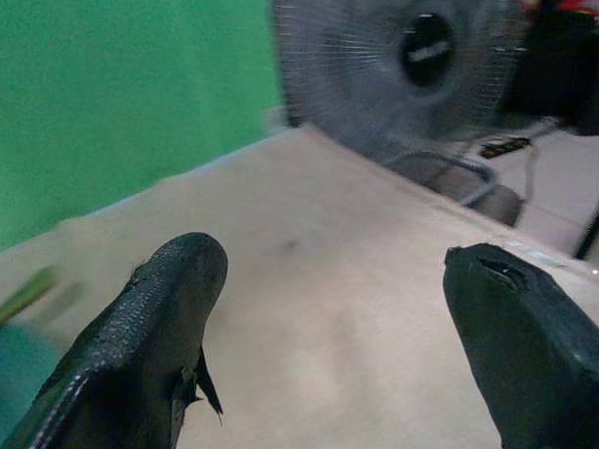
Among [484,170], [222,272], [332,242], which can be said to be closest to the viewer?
[222,272]

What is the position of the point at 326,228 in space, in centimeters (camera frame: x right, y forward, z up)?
(1.9, 28.8, -0.3)

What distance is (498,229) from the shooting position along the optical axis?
10.27 inches

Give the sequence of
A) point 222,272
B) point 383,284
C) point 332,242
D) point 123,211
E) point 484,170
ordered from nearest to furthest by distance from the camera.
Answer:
point 222,272 → point 383,284 → point 332,242 → point 123,211 → point 484,170

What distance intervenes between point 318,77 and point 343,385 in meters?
0.41

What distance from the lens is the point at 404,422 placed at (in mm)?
176

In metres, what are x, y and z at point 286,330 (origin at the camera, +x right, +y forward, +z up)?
(-0.007, 0.223, -0.060)

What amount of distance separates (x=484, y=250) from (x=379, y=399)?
0.12 metres

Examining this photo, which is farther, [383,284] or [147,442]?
[383,284]

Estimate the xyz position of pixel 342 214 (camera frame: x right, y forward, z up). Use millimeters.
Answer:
(33, 298, 7)

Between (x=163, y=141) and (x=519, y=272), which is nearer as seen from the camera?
(x=519, y=272)

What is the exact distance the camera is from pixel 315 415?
0.605ft

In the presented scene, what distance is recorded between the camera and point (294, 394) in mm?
194

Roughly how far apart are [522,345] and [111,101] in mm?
334

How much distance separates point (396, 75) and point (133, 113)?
336 millimetres

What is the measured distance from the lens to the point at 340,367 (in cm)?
20.1

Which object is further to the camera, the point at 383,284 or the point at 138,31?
the point at 138,31

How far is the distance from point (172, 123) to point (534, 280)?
332 mm

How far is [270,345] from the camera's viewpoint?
0.22m

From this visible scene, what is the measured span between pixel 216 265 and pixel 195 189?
10.74 inches

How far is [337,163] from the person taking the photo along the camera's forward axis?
0.35 metres

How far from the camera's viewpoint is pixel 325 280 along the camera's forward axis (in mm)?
249

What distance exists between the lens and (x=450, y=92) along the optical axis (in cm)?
56.0
